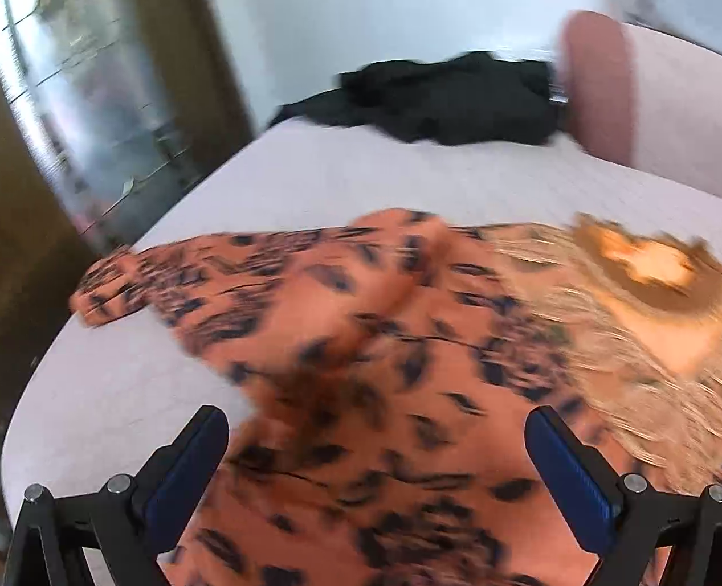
Question: What depth would a depth sensor at the camera report for point x=473, y=201? A rough figure will do.
Answer: 38 centimetres

Question: How far is point x=434, y=419 from where the picture was taken? A rough figure will do.
Answer: 20 centimetres

Question: Which is the far one, point x=521, y=117 or point x=216, y=62?
Answer: point x=216, y=62

Question: Is the camera closer to point x=596, y=291 than to point x=337, y=168? Answer yes or no.
Answer: yes

Question: From this vantage point, how far off is point x=326, y=205? A rough figure will do.
Answer: 43 centimetres

Question: Estimate the distance that separates point x=434, y=419 and point x=326, y=205. A rough figure will do.
Answer: 31 centimetres

Question: Please estimate how far point x=596, y=291 lies from point x=216, y=62. A rough figure will do.
Answer: 98 centimetres

Question: Straight-line distance, point x=337, y=168 to point x=473, y=201? A rough figure will do.
Answer: 21 centimetres

